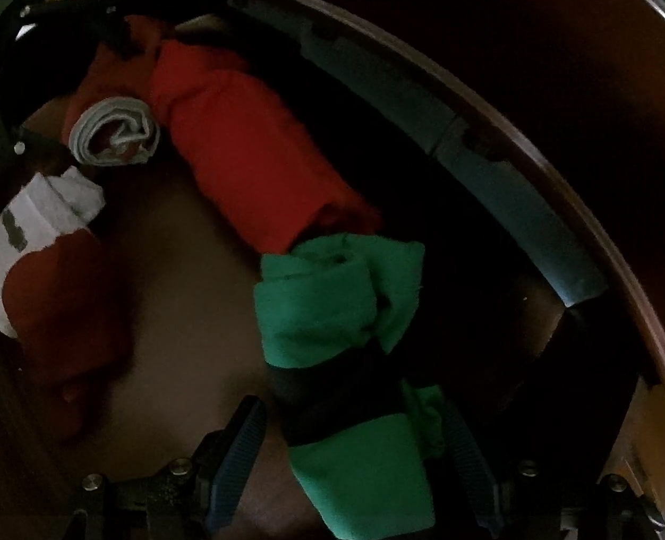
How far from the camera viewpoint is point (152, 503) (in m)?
0.051

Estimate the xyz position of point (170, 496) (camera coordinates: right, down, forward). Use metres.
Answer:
(-0.039, 0.050, 0.055)

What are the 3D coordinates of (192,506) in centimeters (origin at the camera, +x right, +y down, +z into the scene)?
(-3.3, 5.2, 5.5)

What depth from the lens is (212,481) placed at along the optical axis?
62mm

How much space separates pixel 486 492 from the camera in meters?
0.059

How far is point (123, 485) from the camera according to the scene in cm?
5.9

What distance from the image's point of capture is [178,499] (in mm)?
54

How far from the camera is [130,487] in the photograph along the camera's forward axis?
0.192ft

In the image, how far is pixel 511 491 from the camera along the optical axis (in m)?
0.054

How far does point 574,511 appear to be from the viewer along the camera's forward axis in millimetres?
46

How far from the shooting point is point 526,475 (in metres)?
0.058
